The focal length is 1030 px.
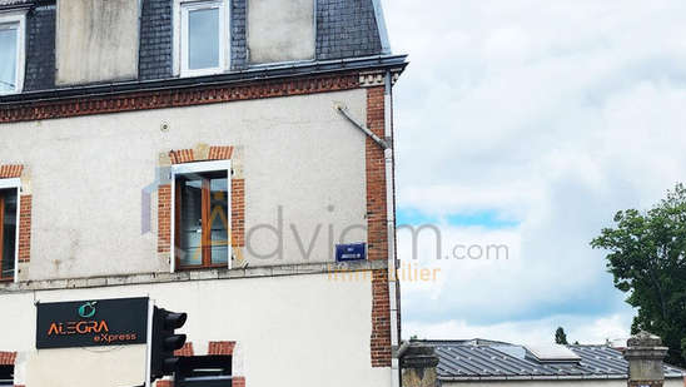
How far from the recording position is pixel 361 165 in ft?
53.3

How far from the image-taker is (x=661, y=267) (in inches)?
2736

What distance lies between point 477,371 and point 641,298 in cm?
4649

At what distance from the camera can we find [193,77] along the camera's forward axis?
55.7ft

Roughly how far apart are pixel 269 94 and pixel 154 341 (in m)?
6.17

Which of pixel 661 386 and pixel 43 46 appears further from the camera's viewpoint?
pixel 43 46

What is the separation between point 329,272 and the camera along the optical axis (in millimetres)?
15894

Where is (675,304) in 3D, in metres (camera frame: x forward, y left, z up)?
(69.14, -22.12, -7.44)

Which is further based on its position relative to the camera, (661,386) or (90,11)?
(90,11)

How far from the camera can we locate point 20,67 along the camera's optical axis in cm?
1799

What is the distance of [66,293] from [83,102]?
324 centimetres

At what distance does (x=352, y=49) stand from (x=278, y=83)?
4.29 ft

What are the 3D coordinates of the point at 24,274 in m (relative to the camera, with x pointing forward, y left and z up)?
(16.93, 5.27, -1.35)

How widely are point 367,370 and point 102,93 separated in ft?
21.0

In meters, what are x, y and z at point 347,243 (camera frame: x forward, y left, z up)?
(15.98, -0.06, -0.78)

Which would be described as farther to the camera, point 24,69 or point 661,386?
point 24,69

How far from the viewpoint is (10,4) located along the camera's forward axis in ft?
59.7

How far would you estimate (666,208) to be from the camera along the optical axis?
7050 cm

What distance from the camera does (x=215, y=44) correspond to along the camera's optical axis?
17.4 meters

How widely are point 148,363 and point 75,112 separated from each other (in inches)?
278

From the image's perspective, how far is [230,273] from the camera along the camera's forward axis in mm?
16155
